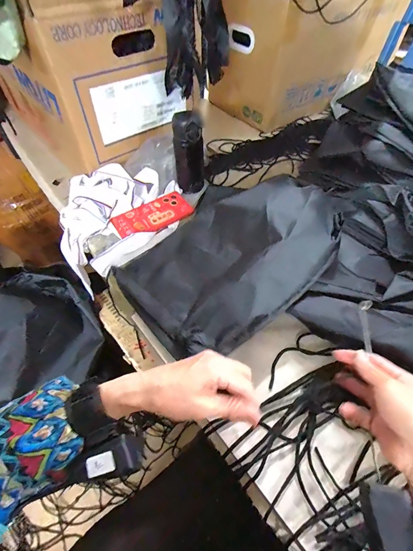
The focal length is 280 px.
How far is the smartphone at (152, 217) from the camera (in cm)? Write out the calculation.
Edges: (117, 233), (187, 201)
Real size across the view ≈ 16.4 cm
Size in the image = √((187 - 117)² + (233 - 201)²) = 77 px
Distance from the camera = focal length × real size / size in the image = 280 × 16.4 / 77 = 59.6 cm
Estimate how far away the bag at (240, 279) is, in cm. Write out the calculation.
Edges: (149, 327), (332, 197)
Real size across the view ≈ 38.0 cm
Size in the image = √((332 - 149)² + (327 - 197)²) = 224 px
Distance from the camera = focal length × real size / size in the image = 280 × 38.0 / 224 = 47.5 cm
